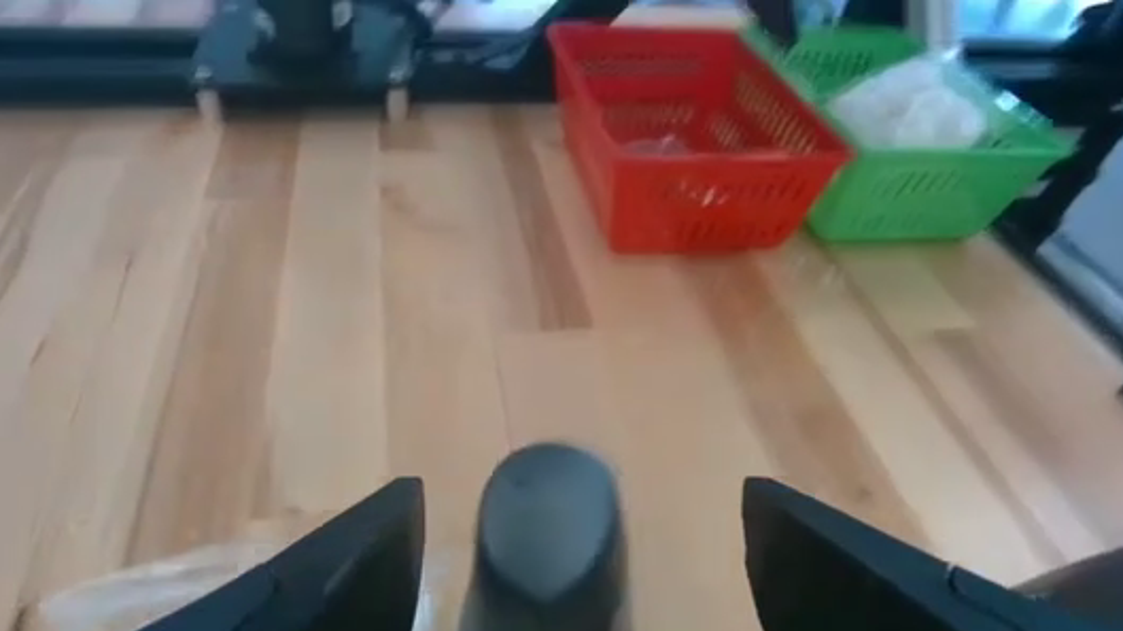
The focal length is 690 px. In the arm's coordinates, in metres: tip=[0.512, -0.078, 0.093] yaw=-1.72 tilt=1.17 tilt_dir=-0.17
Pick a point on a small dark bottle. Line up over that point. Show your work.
Small dark bottle: pixel (548, 574)
Going straight down, the gripper lands at: (594, 508)
Gap right in the picture ≈ -0.008 m
Gap up in the picture ≈ -0.017 m
Picture right, in the arm's axes = (cos(yaw), sin(yaw)) = (cos(-1.72), sin(-1.72)) = (-0.149, -0.989)
Picture up, in the arm's axes = (-sin(yaw), cos(yaw)) = (0.989, -0.149)
Move = gap right × picture right + gap up × picture up = -0.008 × (-0.149, -0.989) + (-0.017) × (0.989, -0.149) = (-0.016, 0.010) m
Goal = tip + move = (0.512, -0.078) + (-0.016, 0.010) = (0.496, -0.068) m
Distance to move = √((-0.016)² + 0.010²) = 0.019 m
Lined up before moving (within 0.02 m)? 0.019 < 0.02, so yes
